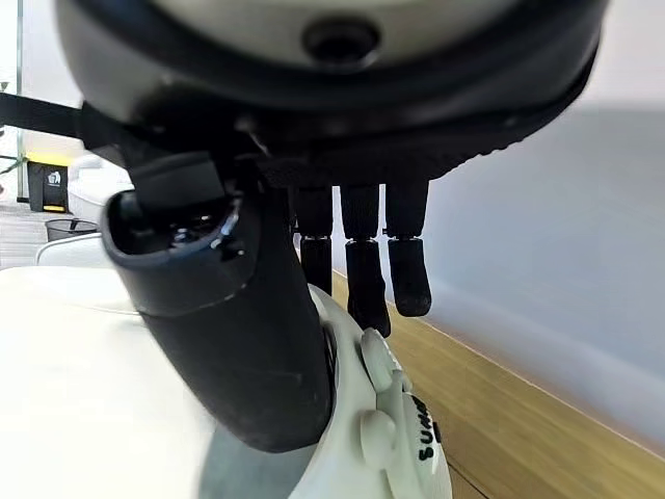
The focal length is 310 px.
[request] Which is further into the scene, the spot at pixel x=43, y=341 or the spot at pixel x=244, y=216?
[reply] spot at pixel x=43, y=341
[request] Assess if the spot at pixel x=393, y=155 is at a larger distance from the camera than the spot at pixel x=156, y=438. (Y/N)
[reply] N
[request] From the camera, how far is the spot at pixel x=311, y=440? Measure in inches.
[reply] 3.3
[request] Can you tell how far the spot at pixel x=320, y=184 is from the camera? Measure in inches.
[reply] 3.0
[request] How much distance separates the camera from the spot at pixel x=301, y=321? Measure in inches.
[reply] 2.7
[request] If you stretched a string from the spot at pixel x=43, y=341 straight to the spot at pixel x=301, y=321, how long would it be? Measure in inches.
[reply] 10.1
[request] What is the true 3D distance from the spot at pixel x=311, y=440 to the spot at pixel x=244, y=216? Measure in inches.
[reply] 2.5
